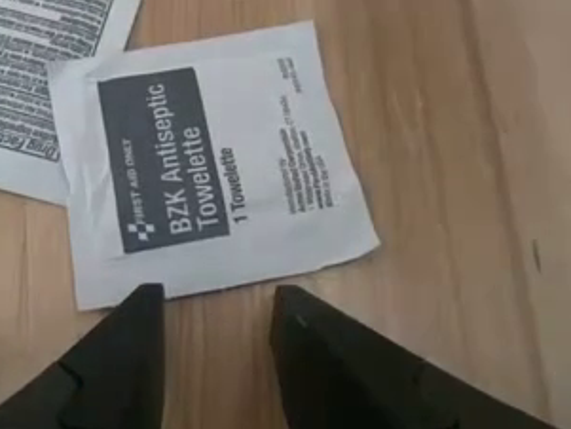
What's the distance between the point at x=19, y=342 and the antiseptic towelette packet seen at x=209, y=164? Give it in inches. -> I'd say 1.8 inches.
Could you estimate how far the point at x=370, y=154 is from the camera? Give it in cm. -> Approximately 12.0 centimetres.
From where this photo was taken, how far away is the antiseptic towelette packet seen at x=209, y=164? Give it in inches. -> 4.5 inches, roughly.
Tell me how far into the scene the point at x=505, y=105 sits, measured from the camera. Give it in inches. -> Its depth is about 4.9 inches.
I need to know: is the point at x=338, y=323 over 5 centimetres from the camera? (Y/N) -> Y
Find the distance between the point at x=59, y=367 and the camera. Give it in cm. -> The camera is 7.1 centimetres from the point at x=59, y=367.
